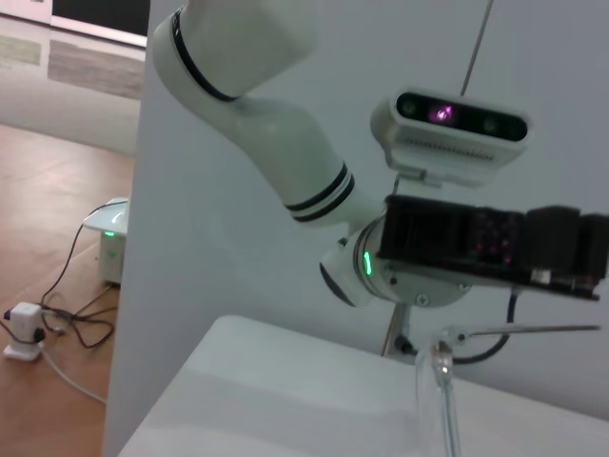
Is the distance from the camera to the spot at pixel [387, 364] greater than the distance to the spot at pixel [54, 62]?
Nope.
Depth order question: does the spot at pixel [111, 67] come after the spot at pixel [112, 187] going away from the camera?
Yep.
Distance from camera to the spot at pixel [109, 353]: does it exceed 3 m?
Nope.
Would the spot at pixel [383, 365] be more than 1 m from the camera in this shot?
Nope.
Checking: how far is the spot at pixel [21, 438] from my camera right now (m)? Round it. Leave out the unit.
1.4
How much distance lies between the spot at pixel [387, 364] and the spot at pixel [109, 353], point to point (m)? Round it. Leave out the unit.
1.3
